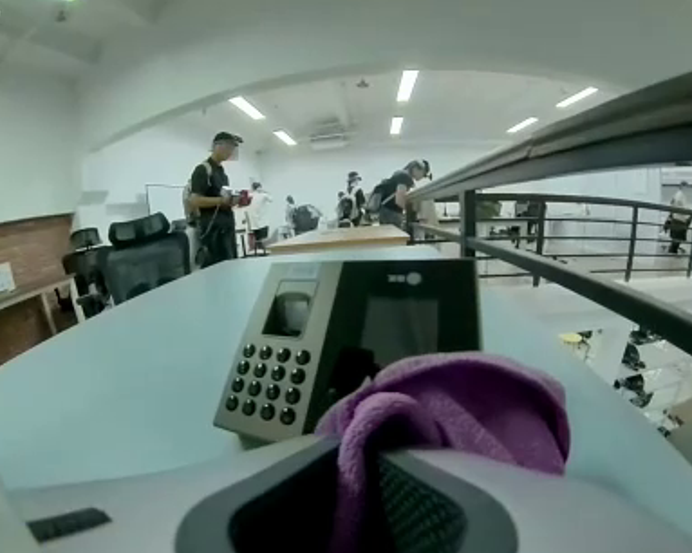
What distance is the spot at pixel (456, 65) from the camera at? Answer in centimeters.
~196.6 centimeters
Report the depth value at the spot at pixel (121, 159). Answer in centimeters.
~307.9 centimeters
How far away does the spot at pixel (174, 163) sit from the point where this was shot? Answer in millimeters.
~4077 millimeters
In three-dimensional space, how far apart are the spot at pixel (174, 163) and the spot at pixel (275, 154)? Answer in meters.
~2.269 meters
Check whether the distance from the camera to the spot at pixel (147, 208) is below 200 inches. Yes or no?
Yes
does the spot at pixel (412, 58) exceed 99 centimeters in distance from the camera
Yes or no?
Yes
